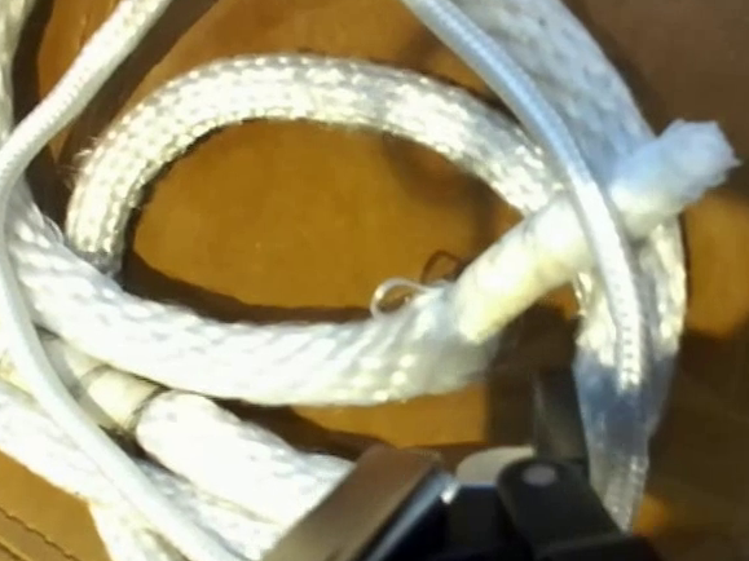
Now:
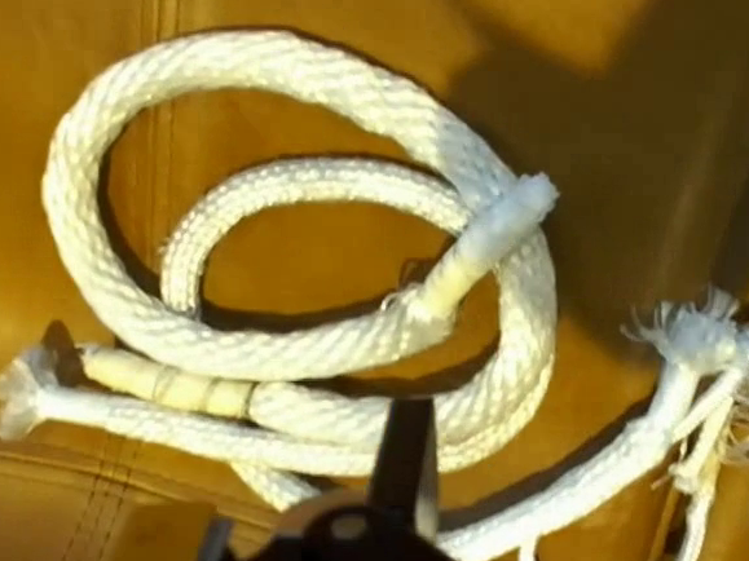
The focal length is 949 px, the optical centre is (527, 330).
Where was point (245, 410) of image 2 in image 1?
[131, 425]
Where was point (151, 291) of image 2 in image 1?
[51, 211]
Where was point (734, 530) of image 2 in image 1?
out of view
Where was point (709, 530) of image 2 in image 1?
out of view
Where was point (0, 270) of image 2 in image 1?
out of view
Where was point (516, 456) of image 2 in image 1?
out of view
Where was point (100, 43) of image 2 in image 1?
out of view
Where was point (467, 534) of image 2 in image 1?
out of view
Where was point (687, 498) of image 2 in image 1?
out of view
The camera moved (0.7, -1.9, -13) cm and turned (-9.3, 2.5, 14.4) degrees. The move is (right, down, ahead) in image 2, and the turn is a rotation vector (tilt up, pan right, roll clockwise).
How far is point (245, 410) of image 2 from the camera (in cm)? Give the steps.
In image 1: (131, 425)
Lens distortion: small
Without the rotation = (131, 425) rotated by (9.3, -2.5, -14.4) degrees = (104, 374)
Shift in x = 104 - 245 = -141 px
Pixels from centre = 104 - 527 = -423 px
Depth = (focal length × move right - pixels from centre × move ahead) / shift = (949 × 0.7 - (-423) × (-13)) / (-141) = (664.3 - 5499) / (-141) = -4834.7 / (-141) = 34.3 cm
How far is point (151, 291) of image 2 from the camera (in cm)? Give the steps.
In image 1: (51, 211)
Lens distortion: small
Without the rotation = (51, 211) rotated by (9.3, -2.5, -14.4) degrees = (-49, 182)
Shift in x = -49 - 151 = -200 px
Pixels from centre = -49 - 527 = -576 px
Depth = (focal length × move right - pixels from centre × move ahead) / shift = (949 × 0.7 - (-576) × (-13)) / (-200) = (664.3 - 7488) / (-200) = -6823.7 / (-200) = 34.1 cm
